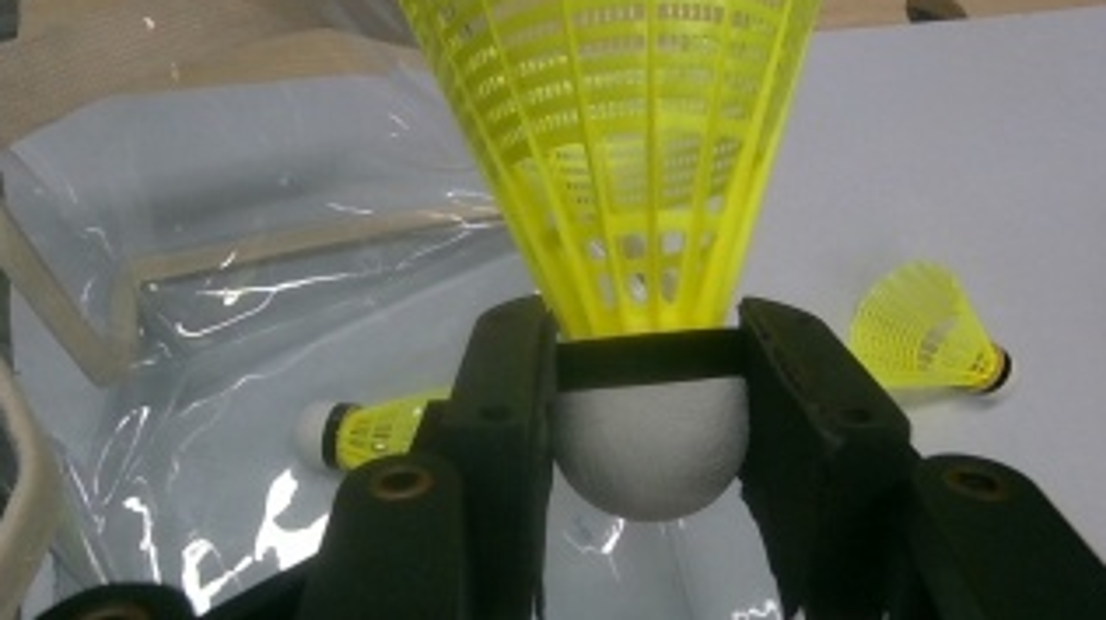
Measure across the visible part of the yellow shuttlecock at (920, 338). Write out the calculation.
Physical size ≈ 6.2 cm
Opposite edges: (880, 280), (953, 387)
Size in pixels = √((953 - 880)² + (387 - 280)²) = 130 px
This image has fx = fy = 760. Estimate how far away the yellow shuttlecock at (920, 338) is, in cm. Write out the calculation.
Depth = focal length · physical size / size in pixels = 760 · 6.2 / 130 = 36.2 cm
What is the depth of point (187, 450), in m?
0.30
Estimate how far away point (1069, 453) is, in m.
0.38
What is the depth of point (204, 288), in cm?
32.0
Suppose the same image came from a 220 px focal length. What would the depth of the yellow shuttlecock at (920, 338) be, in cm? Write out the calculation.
Depth = focal length · physical size / size in pixels = 220 · 6.2 / 130 = 10.5 cm
